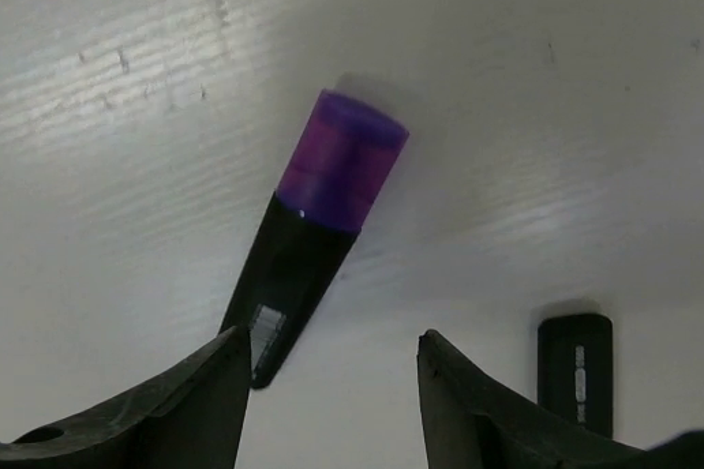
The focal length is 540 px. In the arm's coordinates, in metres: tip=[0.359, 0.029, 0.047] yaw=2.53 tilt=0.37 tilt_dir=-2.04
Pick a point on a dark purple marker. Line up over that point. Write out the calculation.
Dark purple marker: pixel (345, 154)
Going straight down, the gripper lands at: (341, 285)
Error right in the picture ≈ 0.003 m
Error up in the picture ≈ 0.048 m
Picture right, in the arm's axes = (cos(yaw), sin(yaw)) = (cos(2.53), sin(2.53)) = (-0.819, 0.574)
Picture up, in the arm's axes = (-sin(yaw), cos(yaw)) = (-0.574, -0.819)
Move = error right * picture right + error up * picture up = 0.003 * (-0.819, 0.574) + 0.048 * (-0.574, -0.819) = (-0.030, -0.038) m
Goal = tip + move = (0.359, 0.029) + (-0.030, -0.038) = (0.329, -0.009) m
Length of the move = sqrt((-0.030)^2 + (-0.038)^2) = 0.048 m
Lined up before moving (within 0.02 m)? 0.048 >= 0.02, so no
